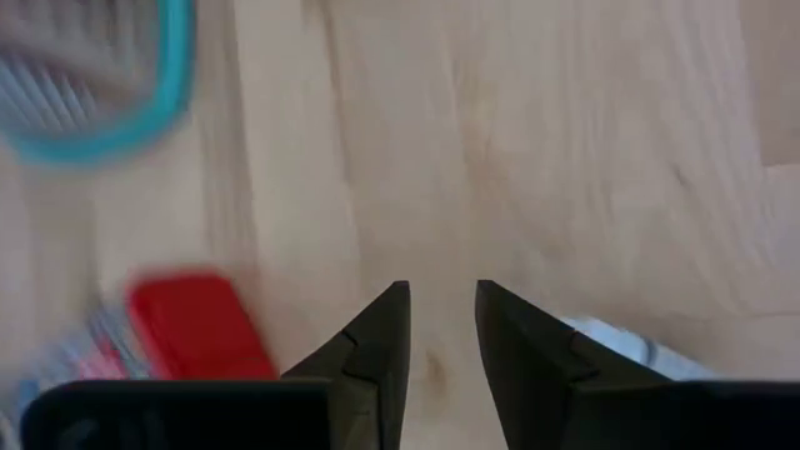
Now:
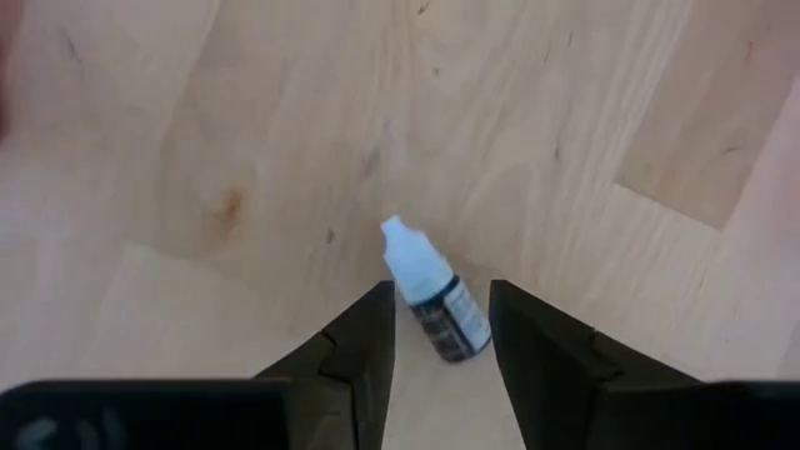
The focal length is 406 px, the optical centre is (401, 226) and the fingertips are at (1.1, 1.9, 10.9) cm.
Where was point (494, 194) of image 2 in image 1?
[642, 248]
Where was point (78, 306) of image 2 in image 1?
out of view
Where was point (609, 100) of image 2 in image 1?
[700, 102]
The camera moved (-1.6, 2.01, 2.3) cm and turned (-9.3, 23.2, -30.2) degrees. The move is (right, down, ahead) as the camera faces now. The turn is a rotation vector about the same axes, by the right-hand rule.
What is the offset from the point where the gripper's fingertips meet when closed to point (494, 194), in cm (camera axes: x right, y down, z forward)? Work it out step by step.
Match in image 1: (642, 248)
Lens distortion: small
With the camera's turn undone = (642, 248) rotated by (9.3, -23.2, 30.2) degrees = (438, 248)
Disparity in x = 438 − 494 = -56 px
Pixels from centre = 438 − 401 = 37 px
Depth = (focal length × move right − pixels from centre × move ahead) / disparity = (406 × (-1.6) − 37 × 2.3) / (-56) = (-649.6 − 85.1) / (-56) = -734.7 / (-56) = 13.1 cm
Right of the camera = (x − centre x) × depth / focal length = (494 − 401) × 13.1 / 406 = 3.0 cm
Down from the camera = (y − centre y) × depth / focal length = (194 − 226) × 13.1 / 406 = -1.0 cm
From the fingertips = (right, down, depth) − fingertips = (3.0, -1.0, 13.1) − (1.1, 1.9, 10.9) = (1.9, -2.9, 2.2) cm
Between the fingers? no
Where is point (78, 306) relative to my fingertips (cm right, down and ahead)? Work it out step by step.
Match in image 1: out of view, so can't triangulate
Depth by eye ≈ 12.3 cm
Right of the camera ≈ -10.0 cm
Down from the camera ≈ 2.5 cm
From the fingertips = (right, down, depth) − fingertips = (-10.0, 2.5, 12.3) − (1.1, 1.9, 10.9) = (-11.1, 0.6, 1.4) cm
Between the fingers? no
